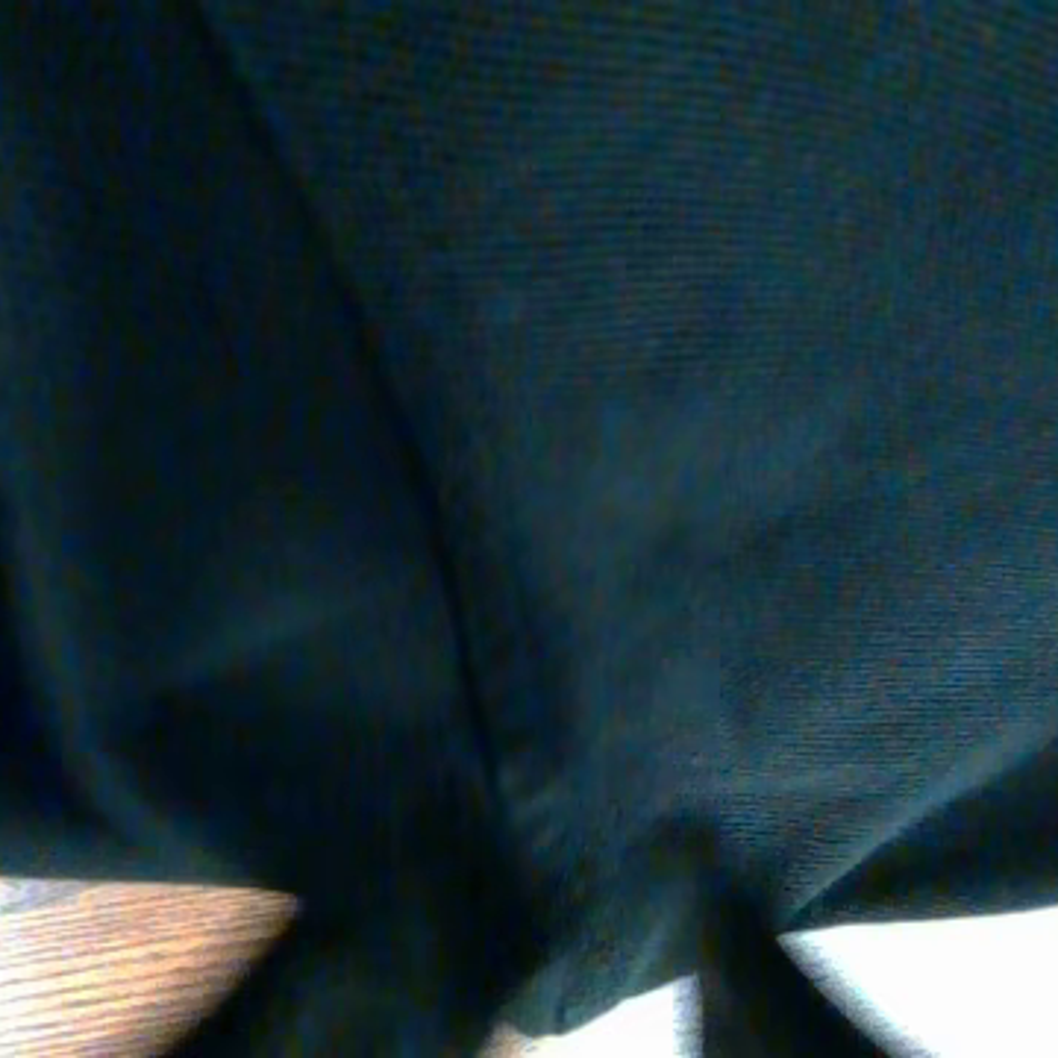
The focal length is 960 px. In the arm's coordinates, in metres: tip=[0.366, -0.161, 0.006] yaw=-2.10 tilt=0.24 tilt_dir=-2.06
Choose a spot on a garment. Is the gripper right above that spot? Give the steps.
Garment: pixel (392, 454)
Spot straight below the gripper: (493, 759)
Offset right in the picture ≈ -0.009 m
Offset up in the picture ≈ 0.039 m
Picture right, in the arm's axes = (cos(yaw), sin(yaw)) = (cos(-2.10), sin(-2.10)) = (-0.505, -0.863)
Picture up, in the arm's axes = (-sin(yaw), cos(yaw)) = (0.863, -0.505)
Move = offset right * picture right + offset up * picture up = -0.009 * (-0.505, -0.863) + 0.039 * (0.863, -0.505) = (0.038, -0.012) m
Target = tip + move = (0.366, -0.161) + (0.038, -0.012) = (0.404, -0.173) m
Distance to move = sqrt(0.038^2 + (-0.012)^2) = 0.040 m
Lined up (within 0.02 m)? 0.040 >= 0.02, so no
